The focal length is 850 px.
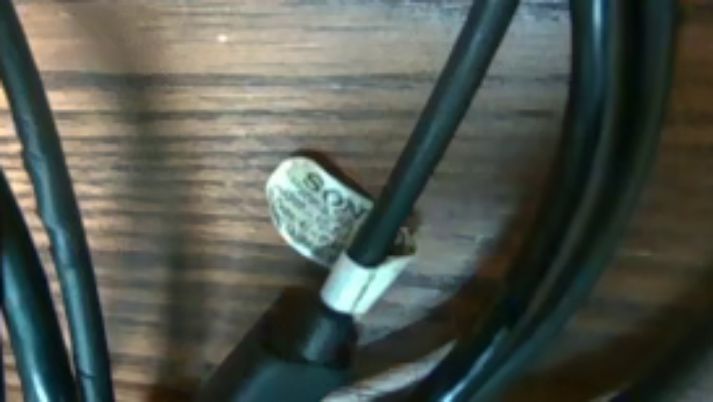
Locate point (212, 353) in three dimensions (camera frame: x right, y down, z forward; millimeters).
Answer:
(-18, 20, 106)

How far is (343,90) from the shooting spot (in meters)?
0.088

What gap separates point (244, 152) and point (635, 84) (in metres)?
0.040

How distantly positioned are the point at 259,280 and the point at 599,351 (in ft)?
0.127

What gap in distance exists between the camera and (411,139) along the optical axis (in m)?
0.085

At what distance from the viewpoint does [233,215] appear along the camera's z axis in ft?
0.319

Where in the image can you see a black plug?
(278,382)

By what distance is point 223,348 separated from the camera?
0.345 feet

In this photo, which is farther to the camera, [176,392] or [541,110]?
[176,392]

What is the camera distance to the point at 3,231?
2.99 inches

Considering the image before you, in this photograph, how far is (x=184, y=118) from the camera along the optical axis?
9.4 centimetres

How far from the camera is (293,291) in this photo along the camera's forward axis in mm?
98

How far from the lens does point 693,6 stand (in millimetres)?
76

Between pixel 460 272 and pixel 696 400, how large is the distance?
0.028 m

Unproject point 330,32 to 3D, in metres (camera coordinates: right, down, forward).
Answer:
(-0.003, -0.016, 0.086)

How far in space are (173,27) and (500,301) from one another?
44 millimetres

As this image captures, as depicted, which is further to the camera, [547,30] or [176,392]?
[176,392]
